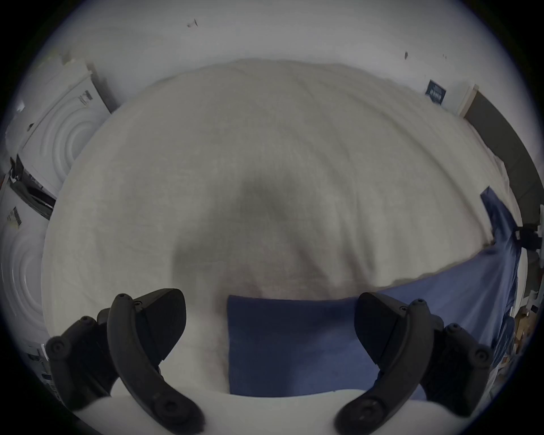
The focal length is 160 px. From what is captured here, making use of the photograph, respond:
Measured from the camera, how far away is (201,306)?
4.11 inches

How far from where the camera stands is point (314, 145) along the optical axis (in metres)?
0.167

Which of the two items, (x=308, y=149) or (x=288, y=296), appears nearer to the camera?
(x=288, y=296)

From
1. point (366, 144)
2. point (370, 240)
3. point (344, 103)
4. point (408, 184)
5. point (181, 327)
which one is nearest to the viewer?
point (181, 327)

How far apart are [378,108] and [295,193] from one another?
28.2 cm

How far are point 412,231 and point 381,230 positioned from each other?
4.2cm

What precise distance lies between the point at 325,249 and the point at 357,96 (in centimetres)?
33.4

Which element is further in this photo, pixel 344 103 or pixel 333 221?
pixel 344 103

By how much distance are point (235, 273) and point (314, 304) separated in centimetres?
6.2

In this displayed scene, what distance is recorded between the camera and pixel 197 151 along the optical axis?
172 mm

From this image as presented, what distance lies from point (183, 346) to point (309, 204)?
0.535 feet

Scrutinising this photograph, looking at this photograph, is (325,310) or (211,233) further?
(211,233)

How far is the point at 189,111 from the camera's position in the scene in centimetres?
22.6

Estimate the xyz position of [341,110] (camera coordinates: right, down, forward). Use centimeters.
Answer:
(11.2, -17.5, 20.7)

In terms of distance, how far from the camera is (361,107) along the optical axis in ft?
0.709

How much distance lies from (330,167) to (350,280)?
10.9 centimetres

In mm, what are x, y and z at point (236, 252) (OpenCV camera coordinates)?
(-28, 27, 121)

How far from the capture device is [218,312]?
0.103 m

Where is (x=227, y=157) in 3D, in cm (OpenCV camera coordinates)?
(-4.9, -6.7, 16.4)

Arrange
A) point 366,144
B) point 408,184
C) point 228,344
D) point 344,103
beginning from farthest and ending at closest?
1. point 344,103
2. point 366,144
3. point 408,184
4. point 228,344

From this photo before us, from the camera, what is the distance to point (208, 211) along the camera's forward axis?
0.137 metres

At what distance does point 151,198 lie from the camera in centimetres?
14.8

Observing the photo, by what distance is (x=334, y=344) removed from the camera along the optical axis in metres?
0.087
